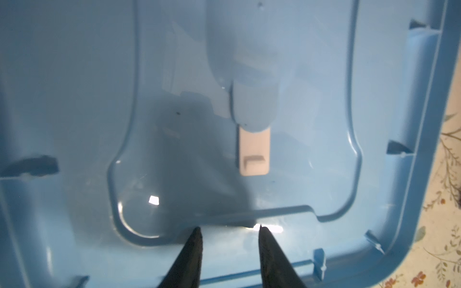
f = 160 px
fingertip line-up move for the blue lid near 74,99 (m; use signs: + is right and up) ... -0.073, 0.071
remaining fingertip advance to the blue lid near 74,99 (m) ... 0.016
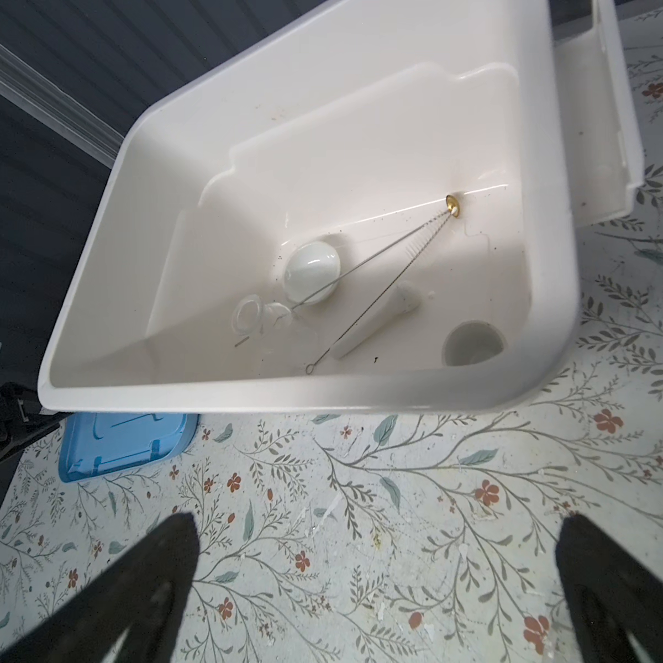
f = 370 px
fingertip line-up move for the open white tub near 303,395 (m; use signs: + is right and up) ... -0.026, 0.002
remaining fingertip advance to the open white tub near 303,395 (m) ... 0.052
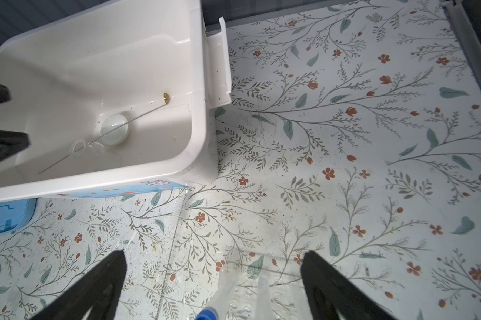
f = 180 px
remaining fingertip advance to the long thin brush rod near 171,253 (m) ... 0.137
